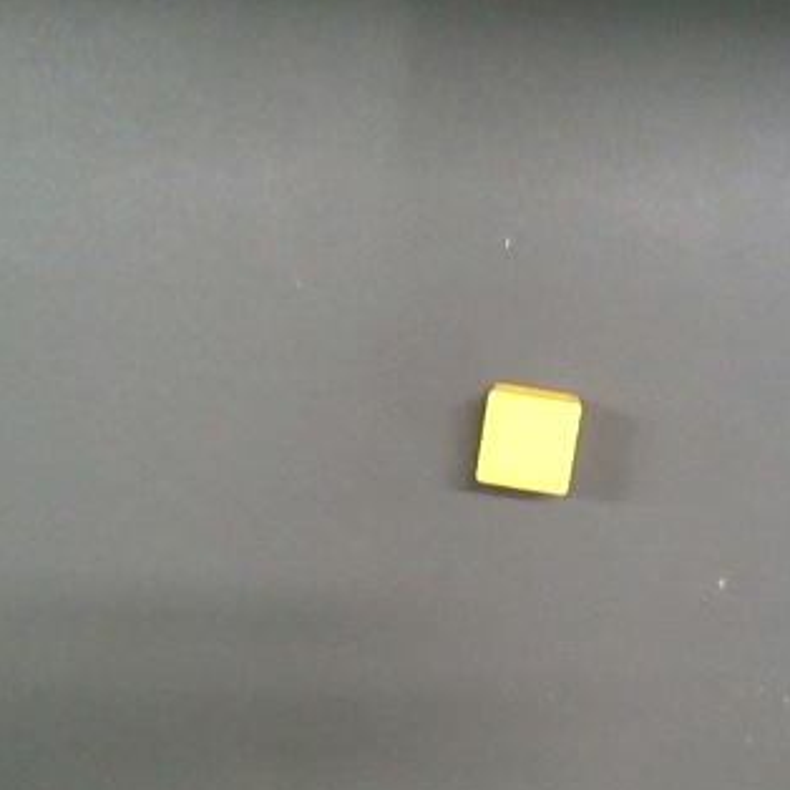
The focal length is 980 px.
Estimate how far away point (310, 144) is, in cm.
54.0
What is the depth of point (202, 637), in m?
0.599
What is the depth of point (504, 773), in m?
0.613
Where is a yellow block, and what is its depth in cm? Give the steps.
Position in the image: (532, 426)
Endpoints: (520, 488), (537, 389)
Size in the image = √((537 - 520)² + (488 - 389)²) = 100 px
Actual size ≈ 5.4 cm
Depth = focal length · actual size / size in the image = 980 · 5.4 / 100 = 52.9 cm
